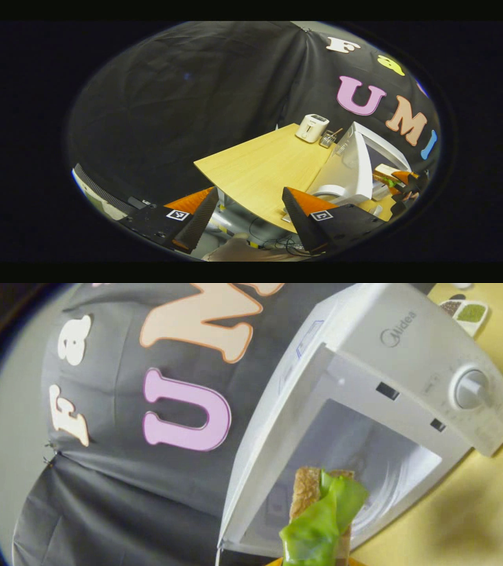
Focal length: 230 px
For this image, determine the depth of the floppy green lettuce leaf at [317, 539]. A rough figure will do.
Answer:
8cm
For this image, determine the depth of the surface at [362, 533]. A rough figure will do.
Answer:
26cm
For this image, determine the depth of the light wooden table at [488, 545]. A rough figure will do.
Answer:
9cm
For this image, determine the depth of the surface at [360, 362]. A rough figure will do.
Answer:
12cm
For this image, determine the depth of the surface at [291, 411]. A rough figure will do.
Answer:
17cm
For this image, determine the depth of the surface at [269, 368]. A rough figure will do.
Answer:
55cm
